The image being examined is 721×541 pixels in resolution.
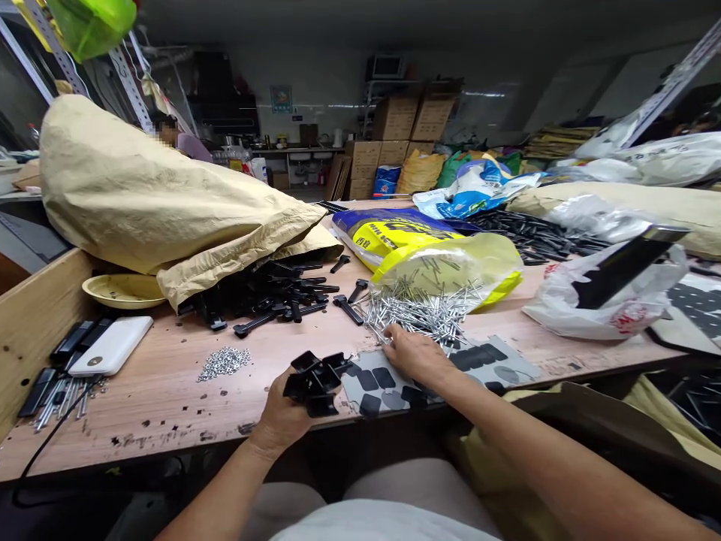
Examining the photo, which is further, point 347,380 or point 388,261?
point 388,261

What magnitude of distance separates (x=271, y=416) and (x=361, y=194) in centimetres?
294.1

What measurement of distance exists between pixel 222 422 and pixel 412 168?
2.51 metres

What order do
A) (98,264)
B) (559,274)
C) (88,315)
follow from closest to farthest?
(88,315)
(98,264)
(559,274)

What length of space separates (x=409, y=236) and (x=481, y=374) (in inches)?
14.61

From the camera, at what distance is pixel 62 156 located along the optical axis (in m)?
0.33

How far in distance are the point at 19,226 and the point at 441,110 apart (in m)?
3.29

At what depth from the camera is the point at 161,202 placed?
0.37m

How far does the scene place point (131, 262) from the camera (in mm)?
410

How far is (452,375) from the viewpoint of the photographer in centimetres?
34.9

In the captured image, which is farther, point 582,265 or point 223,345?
point 582,265

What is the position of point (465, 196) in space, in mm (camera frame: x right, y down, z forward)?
(464, -455, 1231)

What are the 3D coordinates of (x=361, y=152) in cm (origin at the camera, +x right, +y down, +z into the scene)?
(-0.3, -153.4, 235.9)

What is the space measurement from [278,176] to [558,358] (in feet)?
12.65

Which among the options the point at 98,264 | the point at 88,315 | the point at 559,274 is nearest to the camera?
the point at 88,315

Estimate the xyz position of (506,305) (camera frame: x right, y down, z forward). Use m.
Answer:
(0.330, 0.109, 0.652)

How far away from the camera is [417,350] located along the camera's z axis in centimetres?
38.0

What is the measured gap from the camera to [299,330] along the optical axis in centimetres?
47.5

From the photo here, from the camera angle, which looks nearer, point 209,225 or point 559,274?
point 209,225

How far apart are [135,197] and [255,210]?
9.18 inches

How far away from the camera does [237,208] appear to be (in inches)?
15.79

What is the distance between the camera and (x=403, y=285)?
65.3 cm

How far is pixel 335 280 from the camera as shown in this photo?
63.7 cm
